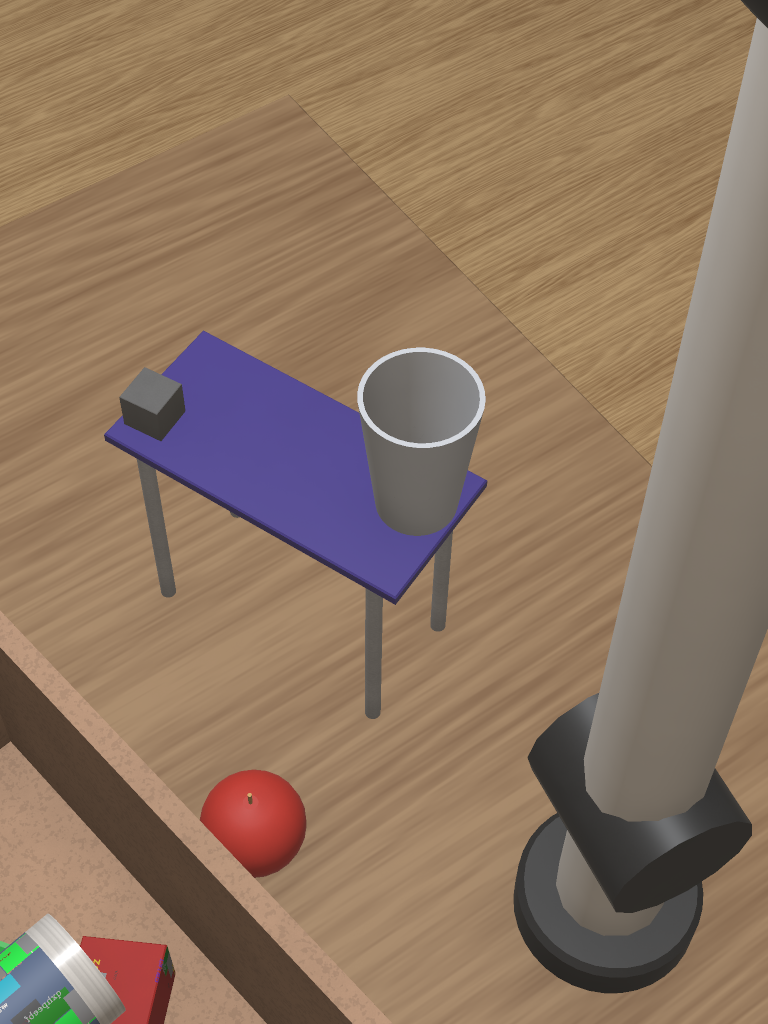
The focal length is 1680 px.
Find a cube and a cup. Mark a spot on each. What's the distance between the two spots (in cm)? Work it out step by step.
Cube: at (152, 404), depth ~ 98.1 cm
Cup: at (419, 413), depth ~ 94.9 cm
Difference in the image plane ~ 15.5 cm
Depth difference = 98.1 - 94.9 = 3.2 cm
Straight-line distance = sqrt(difference in the image plane**2 + depth difference**2) = sqrt(15.5**2 + 3.2**2) = 15.8 cm
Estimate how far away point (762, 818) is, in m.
1.050
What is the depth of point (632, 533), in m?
1.171
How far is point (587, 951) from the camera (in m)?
0.964
